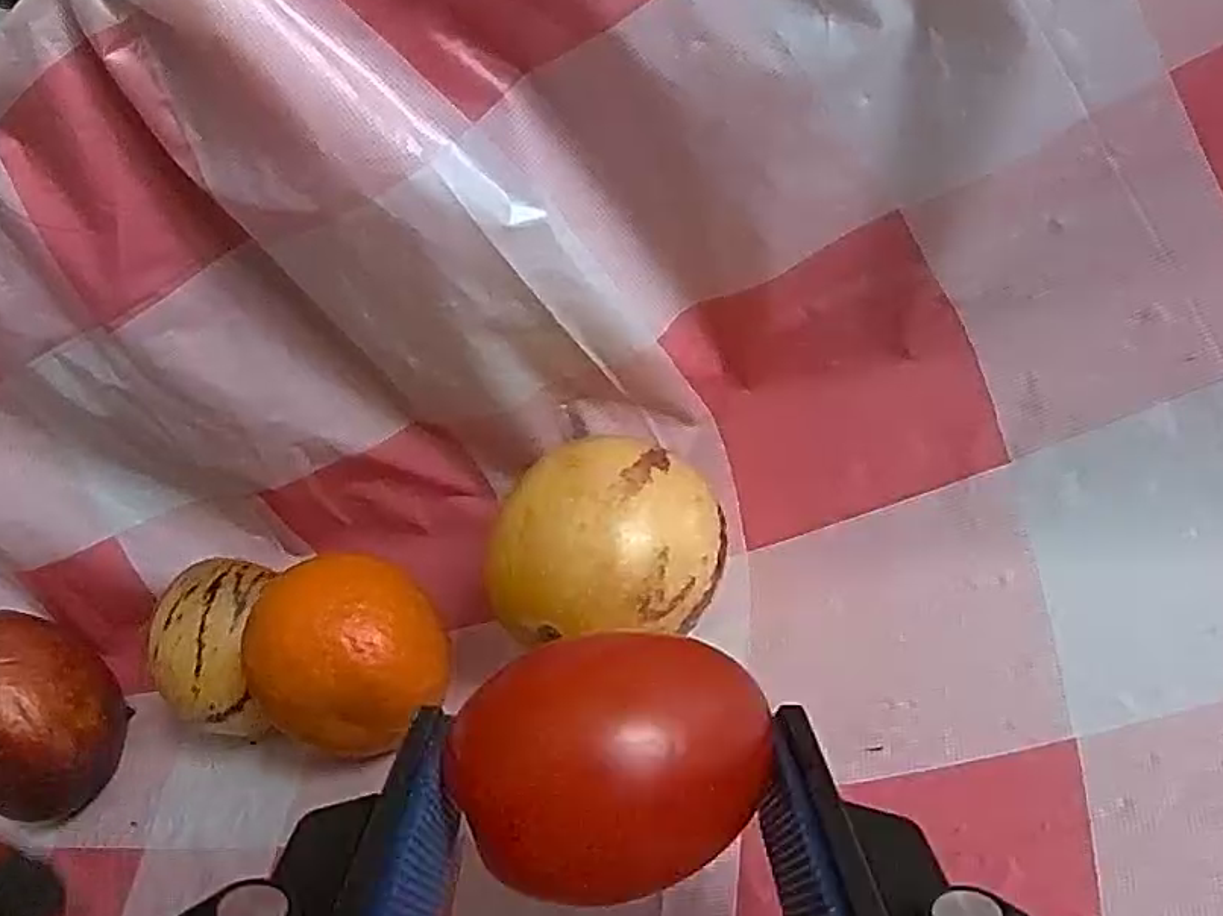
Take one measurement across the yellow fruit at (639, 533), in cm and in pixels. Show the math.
True span ≈ 4.5 cm
Endpoints: (486, 546), (725, 527)
Apparent span = sqrt((725 - 486)^2 + (546 - 527)^2) = 240 px
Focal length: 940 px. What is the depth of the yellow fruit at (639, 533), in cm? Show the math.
Distance from the camera = focal length * true span / apparent span = 940 * 4.5 / 240 = 17.6 cm
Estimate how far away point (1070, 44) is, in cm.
12.3
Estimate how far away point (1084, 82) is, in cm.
12.7
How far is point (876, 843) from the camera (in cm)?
8.6
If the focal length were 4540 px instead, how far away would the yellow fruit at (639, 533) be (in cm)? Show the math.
Distance from the camera = focal length * true span / apparent span = 4540 * 4.5 / 240 = 85.1 cm
